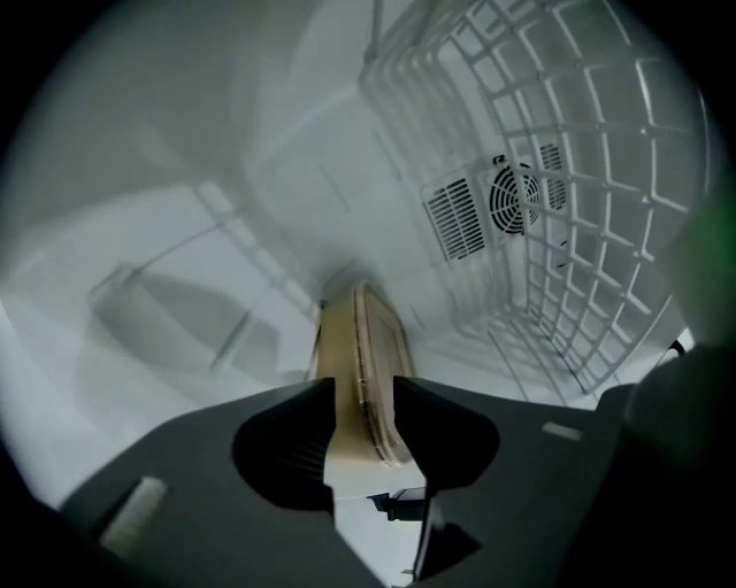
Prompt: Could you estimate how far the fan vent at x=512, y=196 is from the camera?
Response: Approximately 5.7 inches

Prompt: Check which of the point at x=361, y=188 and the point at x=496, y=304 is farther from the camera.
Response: The point at x=496, y=304

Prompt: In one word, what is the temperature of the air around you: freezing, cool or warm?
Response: Unknown

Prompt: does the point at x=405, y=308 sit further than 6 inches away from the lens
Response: Yes

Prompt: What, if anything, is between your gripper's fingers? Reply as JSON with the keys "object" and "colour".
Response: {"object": "box-like container", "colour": "yellowish tan"}

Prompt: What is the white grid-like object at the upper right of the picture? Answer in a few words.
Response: A white wire rack or basket

